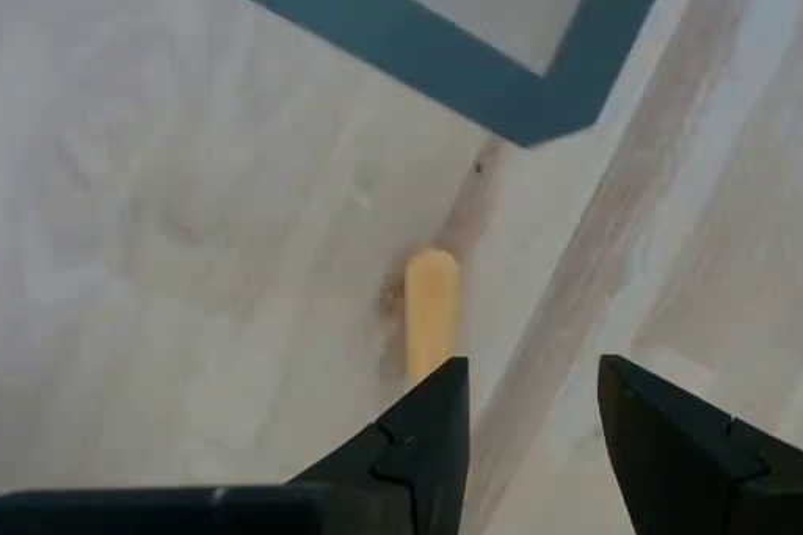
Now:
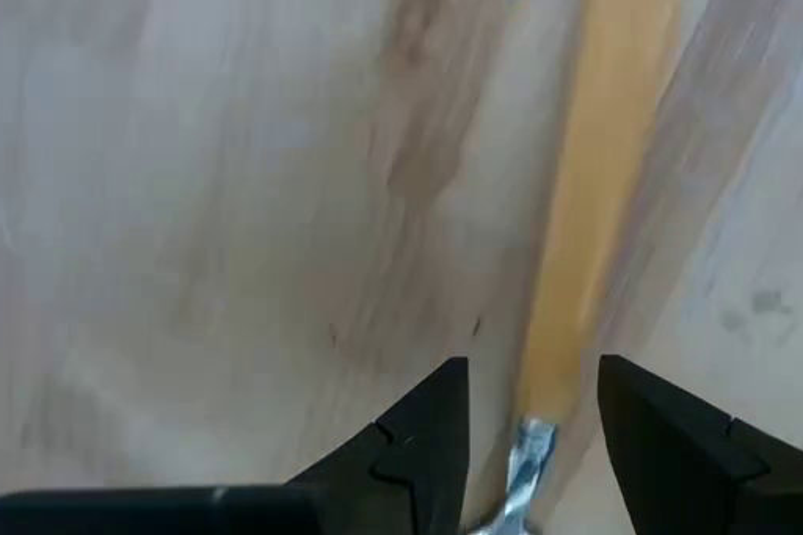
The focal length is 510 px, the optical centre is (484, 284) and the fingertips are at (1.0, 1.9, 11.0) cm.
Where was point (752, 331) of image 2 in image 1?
[593, 449]
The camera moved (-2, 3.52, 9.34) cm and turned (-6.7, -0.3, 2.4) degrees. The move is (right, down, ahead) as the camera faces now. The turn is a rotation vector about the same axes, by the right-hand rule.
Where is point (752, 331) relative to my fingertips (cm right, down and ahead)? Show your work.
Match in image 1: (593, 449)
Lens distortion: small
Corrected for the turn = (593, 449) rotated by (6.7, 0.3, -2.4) degrees = (598, 381)
Shift in x = 598 - 752 = -154 px
Pixels from centre = 598 - 484 = 114 px
Depth = (focal length * move right - pixels from centre * move ahead) / shift = (510 * (-2) - 114 * 9.34) / (-154) = (-1020 - 1064.76) / (-154) = -2084.76 / (-154) = 13.5 cm
Right of the camera = (x - centre x) * depth / focal length = (752 - 484) * 13.5 / 510 = 7.1 cm
Down from the camera = (y - centre y) * depth / focal length = (331 - 284) * 13.5 / 510 = 1.2 cm
Offset = (right, down, depth) - fingertips = (7.1, 1.2, 13.5) - (1.0, 1.9, 11.0) = (6.1, -0.7, 2.5) cm
Between the fingers? no
